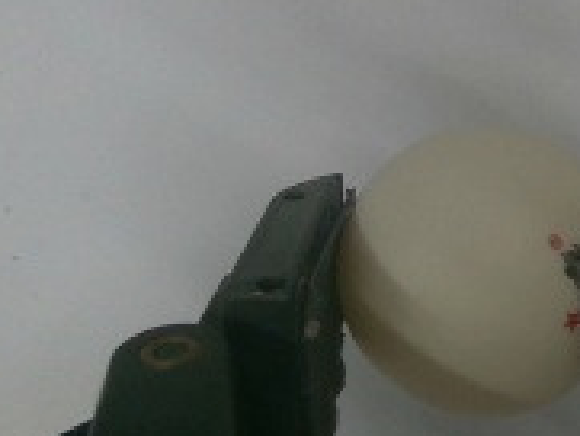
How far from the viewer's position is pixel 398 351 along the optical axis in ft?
0.268

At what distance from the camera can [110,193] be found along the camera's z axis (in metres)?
0.154

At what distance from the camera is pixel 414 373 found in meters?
0.082

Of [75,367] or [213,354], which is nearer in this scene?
[213,354]

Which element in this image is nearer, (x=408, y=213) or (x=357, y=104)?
(x=408, y=213)

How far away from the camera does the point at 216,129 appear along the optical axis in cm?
15.3

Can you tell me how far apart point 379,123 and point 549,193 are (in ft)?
0.241

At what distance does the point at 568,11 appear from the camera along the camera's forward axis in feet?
0.484

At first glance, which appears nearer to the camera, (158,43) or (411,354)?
(411,354)

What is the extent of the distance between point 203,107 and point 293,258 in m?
0.081

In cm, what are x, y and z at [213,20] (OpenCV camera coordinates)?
(-1.6, -4.4, 15.8)

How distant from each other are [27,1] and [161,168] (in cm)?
5.0

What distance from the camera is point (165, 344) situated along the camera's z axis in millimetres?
74

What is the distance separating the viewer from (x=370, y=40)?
0.501ft

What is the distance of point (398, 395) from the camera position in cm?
13.7

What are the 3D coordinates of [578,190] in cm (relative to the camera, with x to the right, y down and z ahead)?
(3.5, -0.3, 8.0)

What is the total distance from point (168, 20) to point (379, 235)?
9.7 cm

